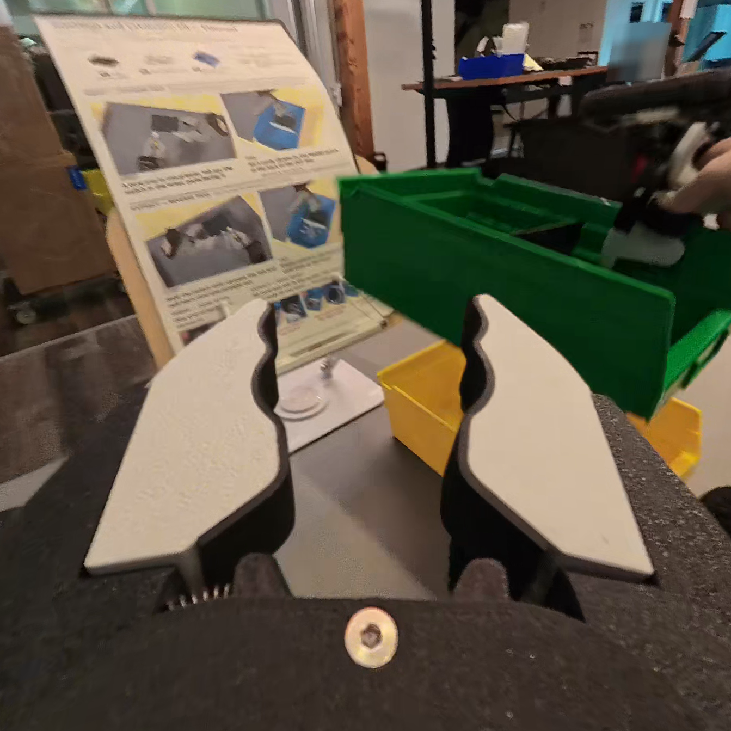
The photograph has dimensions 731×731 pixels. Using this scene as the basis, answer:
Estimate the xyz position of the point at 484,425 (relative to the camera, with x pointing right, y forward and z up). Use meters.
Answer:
(0.023, 0.083, -0.011)

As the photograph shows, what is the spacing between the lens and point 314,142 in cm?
52.5

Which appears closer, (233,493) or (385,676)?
(385,676)

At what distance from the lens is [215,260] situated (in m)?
0.479

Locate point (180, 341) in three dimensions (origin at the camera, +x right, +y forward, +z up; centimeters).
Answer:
(-19.4, 46.8, 2.9)

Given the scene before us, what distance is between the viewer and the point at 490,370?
0.314ft

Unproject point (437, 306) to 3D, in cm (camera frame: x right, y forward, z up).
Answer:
(5.9, 34.8, 5.0)

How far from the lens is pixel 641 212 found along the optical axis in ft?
1.164

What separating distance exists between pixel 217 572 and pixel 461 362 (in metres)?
0.591

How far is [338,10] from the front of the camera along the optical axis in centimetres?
258.3

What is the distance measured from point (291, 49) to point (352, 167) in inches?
7.09

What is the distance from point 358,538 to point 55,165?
2943mm

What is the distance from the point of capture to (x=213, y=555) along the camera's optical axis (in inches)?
2.64

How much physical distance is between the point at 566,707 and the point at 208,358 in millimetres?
85

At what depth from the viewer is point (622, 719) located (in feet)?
0.151

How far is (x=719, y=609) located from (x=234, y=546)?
6.6 centimetres

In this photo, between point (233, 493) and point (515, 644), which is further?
point (233, 493)

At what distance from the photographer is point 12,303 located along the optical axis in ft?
9.143

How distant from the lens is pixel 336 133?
1.764 feet

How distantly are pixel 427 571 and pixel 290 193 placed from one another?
439 millimetres
